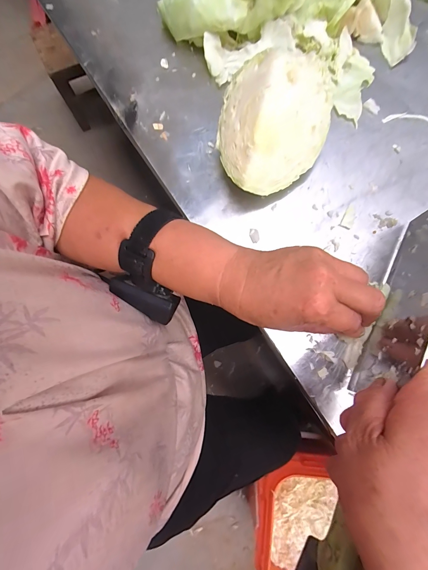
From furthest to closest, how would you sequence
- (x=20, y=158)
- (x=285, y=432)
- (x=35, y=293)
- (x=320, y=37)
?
(x=285, y=432)
(x=320, y=37)
(x=20, y=158)
(x=35, y=293)

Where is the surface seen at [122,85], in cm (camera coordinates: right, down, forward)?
(-10.1, -22.2, 30.4)

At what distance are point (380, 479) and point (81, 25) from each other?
50.1 cm

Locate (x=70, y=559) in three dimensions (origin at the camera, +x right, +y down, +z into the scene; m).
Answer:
(-0.085, 0.164, 0.163)

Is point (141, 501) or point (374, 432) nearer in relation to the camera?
point (374, 432)

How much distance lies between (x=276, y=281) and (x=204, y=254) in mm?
67

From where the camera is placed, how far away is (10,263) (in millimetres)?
191

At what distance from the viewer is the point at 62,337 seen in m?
0.194

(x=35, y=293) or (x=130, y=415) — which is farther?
(x=130, y=415)

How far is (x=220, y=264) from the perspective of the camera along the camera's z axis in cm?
23.4

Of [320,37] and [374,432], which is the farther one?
[320,37]

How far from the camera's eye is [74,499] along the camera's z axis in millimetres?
176

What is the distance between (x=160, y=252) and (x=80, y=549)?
207 millimetres

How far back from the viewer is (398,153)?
0.302 m

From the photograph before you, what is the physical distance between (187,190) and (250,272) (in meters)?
0.125

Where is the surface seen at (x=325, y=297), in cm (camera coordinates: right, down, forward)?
(7.8, 0.9, 19.1)

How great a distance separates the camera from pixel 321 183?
29.2 centimetres

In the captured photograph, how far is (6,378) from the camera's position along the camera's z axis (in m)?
0.152

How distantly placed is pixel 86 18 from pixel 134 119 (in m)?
0.145

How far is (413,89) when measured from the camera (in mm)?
320

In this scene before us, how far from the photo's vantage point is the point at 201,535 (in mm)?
897

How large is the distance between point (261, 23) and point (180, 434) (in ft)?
1.632

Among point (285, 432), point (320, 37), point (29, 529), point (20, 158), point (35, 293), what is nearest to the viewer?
point (29, 529)
